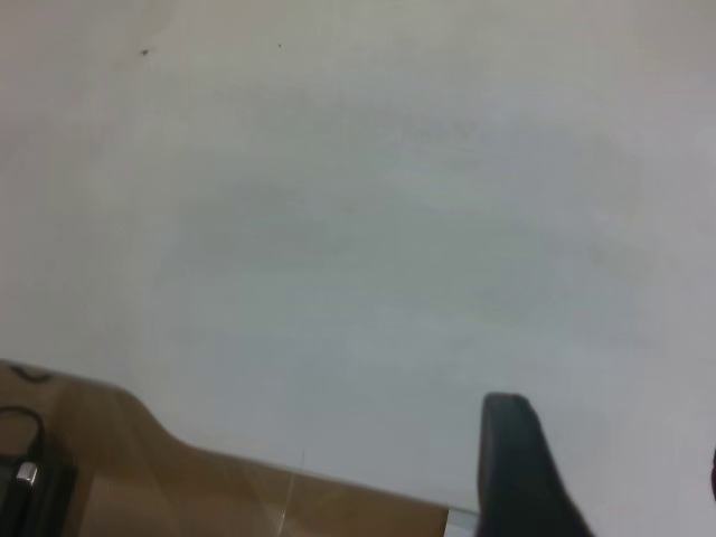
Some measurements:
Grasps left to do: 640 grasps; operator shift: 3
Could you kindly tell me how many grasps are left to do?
There are 640 grasps left to do.
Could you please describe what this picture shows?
It shows a mostly bare, pale surface with a few dark specks, a brown area along the lower left with a black object and cable, and a blurry dark gripper finger at the bottom.
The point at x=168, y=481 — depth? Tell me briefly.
Approximately 124.1 centimeters.
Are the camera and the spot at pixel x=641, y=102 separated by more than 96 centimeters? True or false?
False.
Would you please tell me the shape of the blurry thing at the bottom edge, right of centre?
It is long and narrow, tapering towards a blunt, rounded tip.
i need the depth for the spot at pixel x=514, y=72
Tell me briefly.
I'd say 50.7 centimeters.
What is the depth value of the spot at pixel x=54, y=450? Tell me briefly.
Approximately 127.1 centimeters.
